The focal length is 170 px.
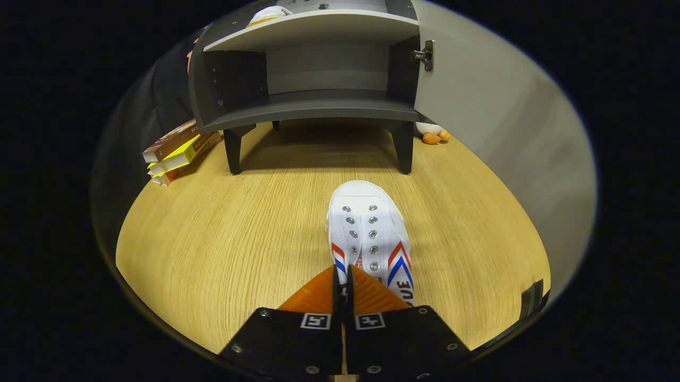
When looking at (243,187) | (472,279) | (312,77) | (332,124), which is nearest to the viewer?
(472,279)

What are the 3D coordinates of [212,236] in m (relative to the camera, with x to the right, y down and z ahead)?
(-0.196, 0.065, 0.197)

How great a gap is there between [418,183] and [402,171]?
37 millimetres

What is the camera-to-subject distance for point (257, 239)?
20.1 cm

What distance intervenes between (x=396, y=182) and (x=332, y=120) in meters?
0.358

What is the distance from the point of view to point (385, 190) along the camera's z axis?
0.876ft

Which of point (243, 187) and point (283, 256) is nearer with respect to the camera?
point (283, 256)

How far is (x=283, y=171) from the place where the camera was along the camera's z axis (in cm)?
30.4

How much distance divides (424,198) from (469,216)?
0.280 ft

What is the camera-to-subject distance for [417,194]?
260 mm

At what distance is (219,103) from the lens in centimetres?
20.8

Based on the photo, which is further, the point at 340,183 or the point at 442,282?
the point at 340,183

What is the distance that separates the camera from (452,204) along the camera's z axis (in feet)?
0.807

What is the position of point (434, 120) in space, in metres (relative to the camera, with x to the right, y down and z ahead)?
(0.103, -0.102, 0.163)

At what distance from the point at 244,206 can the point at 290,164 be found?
131 millimetres

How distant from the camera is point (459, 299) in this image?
135mm

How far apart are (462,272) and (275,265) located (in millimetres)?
229

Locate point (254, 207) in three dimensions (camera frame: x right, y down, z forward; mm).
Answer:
(-137, 17, 240)

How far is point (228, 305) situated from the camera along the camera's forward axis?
0.130 metres

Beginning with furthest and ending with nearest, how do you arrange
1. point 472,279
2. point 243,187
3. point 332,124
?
point 332,124
point 243,187
point 472,279

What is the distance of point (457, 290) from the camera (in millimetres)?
145

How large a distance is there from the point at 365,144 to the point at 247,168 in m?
0.265

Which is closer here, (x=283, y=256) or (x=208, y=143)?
(x=283, y=256)
